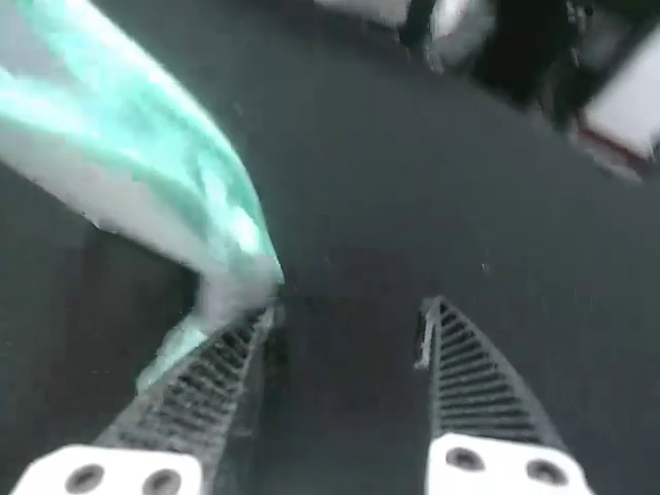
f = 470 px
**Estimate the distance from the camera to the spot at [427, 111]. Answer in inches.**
15.5 inches

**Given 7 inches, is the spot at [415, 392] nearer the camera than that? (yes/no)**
No

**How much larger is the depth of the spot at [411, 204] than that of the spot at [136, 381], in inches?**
3.8 inches

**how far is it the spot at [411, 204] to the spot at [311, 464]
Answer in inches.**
7.3 inches

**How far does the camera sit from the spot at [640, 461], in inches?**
10.6 inches

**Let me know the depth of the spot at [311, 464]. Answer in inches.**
9.3 inches

